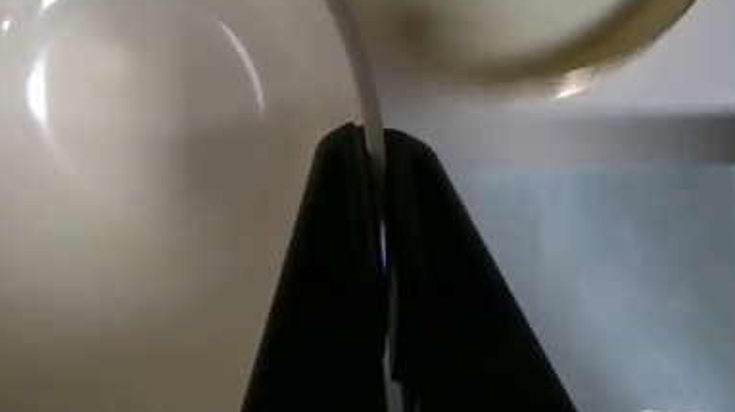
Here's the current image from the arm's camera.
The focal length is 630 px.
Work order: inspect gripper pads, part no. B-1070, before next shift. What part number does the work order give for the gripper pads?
B-1070

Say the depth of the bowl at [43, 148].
Approximately 20.2 cm.

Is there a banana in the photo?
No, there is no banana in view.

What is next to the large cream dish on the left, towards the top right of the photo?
Another cream dish, only partly in view, is next to it at the top right.

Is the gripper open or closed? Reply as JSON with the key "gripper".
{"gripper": "closed"}

